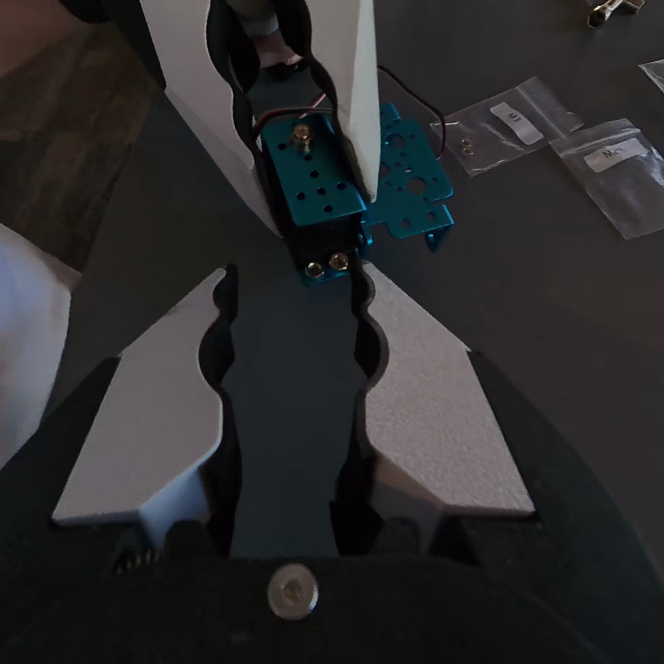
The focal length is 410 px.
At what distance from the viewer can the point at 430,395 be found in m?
0.09

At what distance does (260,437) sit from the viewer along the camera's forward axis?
15.5 cm

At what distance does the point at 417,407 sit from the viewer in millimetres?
83

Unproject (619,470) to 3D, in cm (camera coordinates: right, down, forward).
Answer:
(9.6, 4.6, 15.2)

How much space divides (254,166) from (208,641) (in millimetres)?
123

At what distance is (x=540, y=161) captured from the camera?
204 mm

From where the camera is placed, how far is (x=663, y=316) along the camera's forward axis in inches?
6.82

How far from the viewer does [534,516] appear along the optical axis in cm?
6.7

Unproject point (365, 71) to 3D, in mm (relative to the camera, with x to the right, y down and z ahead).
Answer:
(10, -84, 128)

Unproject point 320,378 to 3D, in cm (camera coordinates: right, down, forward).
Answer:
(-0.6, 1.7, 16.3)

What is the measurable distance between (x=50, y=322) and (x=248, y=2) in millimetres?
153

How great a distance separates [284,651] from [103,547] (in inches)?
1.16

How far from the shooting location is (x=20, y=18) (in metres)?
0.20

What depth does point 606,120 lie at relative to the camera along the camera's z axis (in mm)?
213

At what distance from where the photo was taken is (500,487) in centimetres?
7.0
